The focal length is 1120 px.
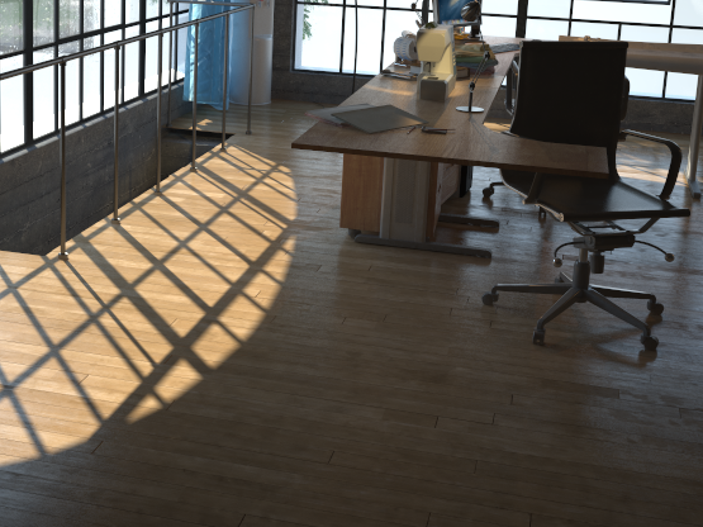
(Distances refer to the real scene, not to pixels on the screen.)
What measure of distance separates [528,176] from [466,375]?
0.94m

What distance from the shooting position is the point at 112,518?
2762 mm

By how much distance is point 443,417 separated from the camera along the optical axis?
3417mm

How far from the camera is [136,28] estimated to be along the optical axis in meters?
22.2

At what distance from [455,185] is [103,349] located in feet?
8.35

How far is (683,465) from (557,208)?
1.03 meters

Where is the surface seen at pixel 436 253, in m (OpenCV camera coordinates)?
(0.37, -0.05, 4.94)

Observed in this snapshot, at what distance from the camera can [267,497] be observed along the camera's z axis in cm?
291

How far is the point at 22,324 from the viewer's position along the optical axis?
3.88 metres

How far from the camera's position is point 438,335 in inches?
159

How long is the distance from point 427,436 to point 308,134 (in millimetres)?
1029

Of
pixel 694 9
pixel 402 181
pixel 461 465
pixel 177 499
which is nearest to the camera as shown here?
pixel 177 499

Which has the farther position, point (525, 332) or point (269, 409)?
point (525, 332)

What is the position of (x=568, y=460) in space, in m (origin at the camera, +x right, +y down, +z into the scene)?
(0.59, 0.54, 3.21)

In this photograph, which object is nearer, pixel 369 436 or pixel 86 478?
pixel 86 478

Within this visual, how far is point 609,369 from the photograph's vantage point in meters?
3.84

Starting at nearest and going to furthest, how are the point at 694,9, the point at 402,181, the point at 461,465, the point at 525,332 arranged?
the point at 461,465
the point at 525,332
the point at 402,181
the point at 694,9

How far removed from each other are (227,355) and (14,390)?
71 centimetres

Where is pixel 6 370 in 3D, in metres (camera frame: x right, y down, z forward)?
(-1.08, 0.34, 3.52)

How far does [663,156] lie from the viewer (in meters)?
7.16

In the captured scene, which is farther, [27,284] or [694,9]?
[694,9]

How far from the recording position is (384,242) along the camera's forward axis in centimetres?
500

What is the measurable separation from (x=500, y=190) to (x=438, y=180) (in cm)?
112
